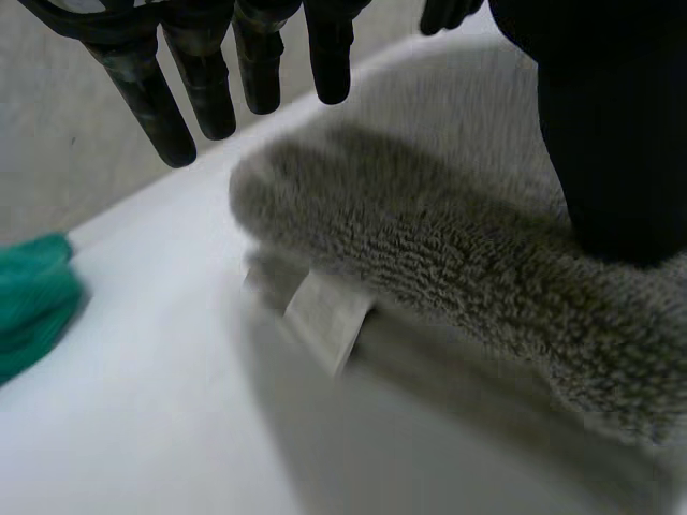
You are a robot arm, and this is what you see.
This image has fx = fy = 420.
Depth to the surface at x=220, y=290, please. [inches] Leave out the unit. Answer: 10.2
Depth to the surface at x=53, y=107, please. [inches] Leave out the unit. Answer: 21.6
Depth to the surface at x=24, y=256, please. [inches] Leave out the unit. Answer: 15.3
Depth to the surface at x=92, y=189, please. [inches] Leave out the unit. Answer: 23.7
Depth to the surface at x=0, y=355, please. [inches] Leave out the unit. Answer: 10.6
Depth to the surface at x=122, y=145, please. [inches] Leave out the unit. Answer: 23.6
